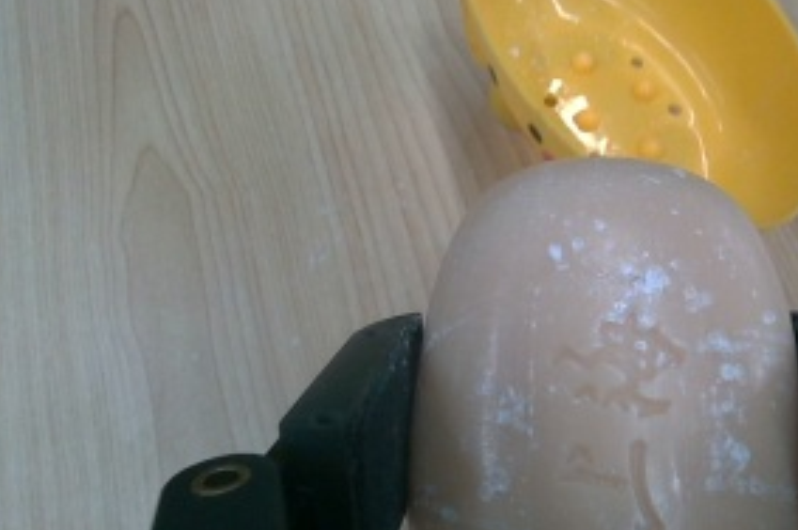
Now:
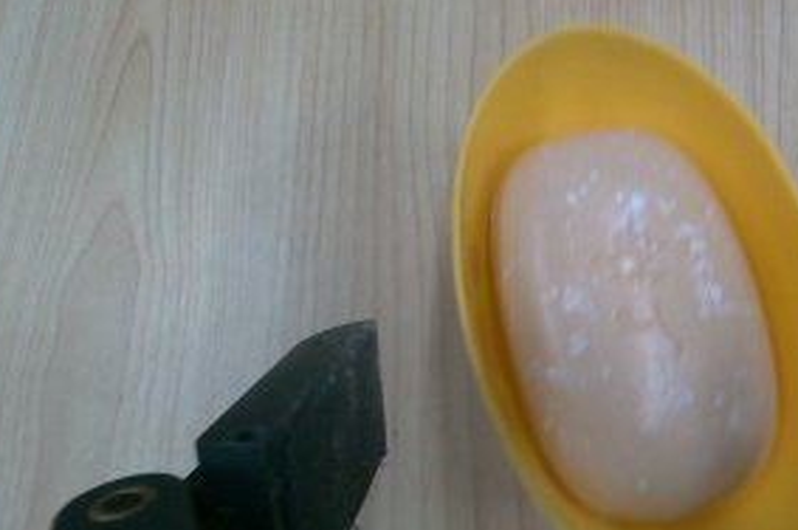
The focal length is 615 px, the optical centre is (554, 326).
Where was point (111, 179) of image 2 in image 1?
[134, 130]
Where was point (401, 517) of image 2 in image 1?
hidden
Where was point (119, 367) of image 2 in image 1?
[197, 278]
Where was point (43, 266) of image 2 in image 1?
[95, 215]
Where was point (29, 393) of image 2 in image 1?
[119, 321]
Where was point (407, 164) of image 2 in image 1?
[402, 60]
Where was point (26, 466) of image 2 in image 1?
[138, 381]
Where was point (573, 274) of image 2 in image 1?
moved
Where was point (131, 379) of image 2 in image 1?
[211, 285]
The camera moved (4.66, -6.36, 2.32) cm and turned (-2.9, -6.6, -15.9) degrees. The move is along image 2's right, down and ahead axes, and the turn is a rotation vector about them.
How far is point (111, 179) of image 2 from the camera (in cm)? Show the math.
Match in image 1: (134, 130)
Lens distortion: small
With the camera's turn undone = (134, 130) rotated by (2.9, 6.6, 15.9) degrees = (291, 15)
Shift in x = 291 - 111 = 180 px
Pixels from centre = 291 - 554 = -263 px
Depth = (focal length · move right - pixels from centre · move ahead) / shift = (615 · 4.66 - (-263) · 2.32) / 180 = (2865.9 - (-610.16)) / 180 = 3476.06 / 180 = 19.3 cm
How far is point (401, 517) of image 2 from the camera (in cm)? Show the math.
Match in image 1: hidden, so can't triangulate
Depth by eye ≈ 16.8 cm
